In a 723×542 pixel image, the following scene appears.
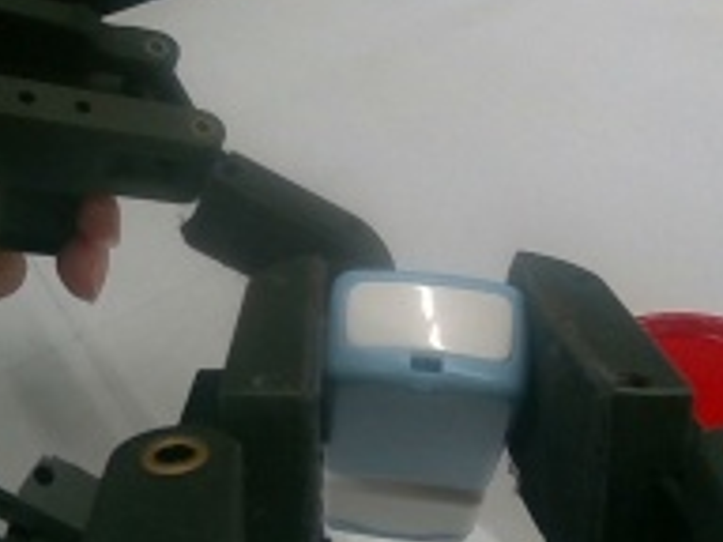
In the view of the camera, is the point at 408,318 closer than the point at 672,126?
Yes

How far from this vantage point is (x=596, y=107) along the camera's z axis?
346mm

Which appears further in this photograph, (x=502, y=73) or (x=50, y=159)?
(x=502, y=73)

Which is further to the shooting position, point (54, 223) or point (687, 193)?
point (687, 193)

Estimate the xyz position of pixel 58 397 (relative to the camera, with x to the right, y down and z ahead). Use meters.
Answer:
(-0.095, 0.039, 0.253)

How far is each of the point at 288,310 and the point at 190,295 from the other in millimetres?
201

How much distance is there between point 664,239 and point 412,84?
5.73 inches

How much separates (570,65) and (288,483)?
335 millimetres

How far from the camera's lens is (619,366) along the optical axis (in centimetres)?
7.7

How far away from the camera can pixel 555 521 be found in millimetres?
83

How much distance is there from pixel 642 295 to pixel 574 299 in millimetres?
180

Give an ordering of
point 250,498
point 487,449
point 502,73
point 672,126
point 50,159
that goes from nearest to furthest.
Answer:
point 250,498, point 487,449, point 50,159, point 672,126, point 502,73

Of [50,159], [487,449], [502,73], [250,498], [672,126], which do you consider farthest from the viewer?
[502,73]

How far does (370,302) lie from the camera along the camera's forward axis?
0.304 ft

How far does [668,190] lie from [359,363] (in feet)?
0.793

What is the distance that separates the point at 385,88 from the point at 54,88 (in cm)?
24.0

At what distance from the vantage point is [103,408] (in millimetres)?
248

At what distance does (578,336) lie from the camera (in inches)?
3.29

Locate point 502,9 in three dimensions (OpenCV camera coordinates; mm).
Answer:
(72, -135, 423)

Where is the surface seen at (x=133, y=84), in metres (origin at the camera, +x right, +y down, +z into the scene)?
(-0.047, -0.038, 0.167)

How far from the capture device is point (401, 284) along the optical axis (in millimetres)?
94

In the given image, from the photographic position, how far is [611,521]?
0.075 m

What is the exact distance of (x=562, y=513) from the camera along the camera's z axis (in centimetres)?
8.1
